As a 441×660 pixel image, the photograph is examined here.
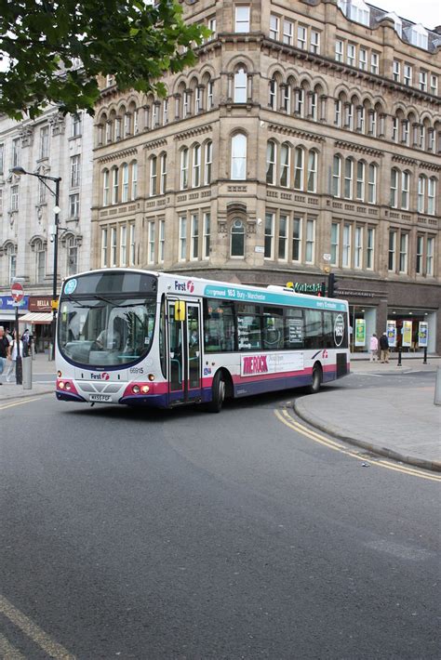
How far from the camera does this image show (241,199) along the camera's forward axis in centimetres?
3800

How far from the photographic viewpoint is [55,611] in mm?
4406

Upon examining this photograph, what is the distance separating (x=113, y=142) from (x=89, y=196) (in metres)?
4.46

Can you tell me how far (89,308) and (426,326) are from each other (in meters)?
37.9

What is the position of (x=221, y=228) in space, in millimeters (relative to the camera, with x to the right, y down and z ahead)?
(78, -5703, 38062)

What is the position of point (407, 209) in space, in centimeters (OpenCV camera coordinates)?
(1290, -829, 4678)

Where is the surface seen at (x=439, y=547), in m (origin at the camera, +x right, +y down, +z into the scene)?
(1.91, 1.89, 5.93)

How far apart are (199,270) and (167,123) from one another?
10.3 metres

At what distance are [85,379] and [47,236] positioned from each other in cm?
4112

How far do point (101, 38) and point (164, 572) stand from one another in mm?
4646

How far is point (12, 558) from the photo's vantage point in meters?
5.42

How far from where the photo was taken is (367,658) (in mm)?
3834

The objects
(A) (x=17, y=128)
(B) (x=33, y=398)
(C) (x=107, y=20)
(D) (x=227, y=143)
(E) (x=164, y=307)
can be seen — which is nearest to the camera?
(C) (x=107, y=20)

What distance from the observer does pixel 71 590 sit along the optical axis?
475 centimetres

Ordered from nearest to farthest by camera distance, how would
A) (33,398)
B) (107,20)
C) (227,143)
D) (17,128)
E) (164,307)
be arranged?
(107,20), (164,307), (33,398), (227,143), (17,128)

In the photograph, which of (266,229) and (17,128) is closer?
(266,229)

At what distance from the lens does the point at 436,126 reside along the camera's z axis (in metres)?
48.2

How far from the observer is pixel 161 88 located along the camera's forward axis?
6699 mm

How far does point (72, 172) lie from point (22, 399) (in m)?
35.2

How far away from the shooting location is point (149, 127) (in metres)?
43.8

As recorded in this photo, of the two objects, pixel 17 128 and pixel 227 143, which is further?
pixel 17 128

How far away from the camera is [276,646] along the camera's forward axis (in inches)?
156
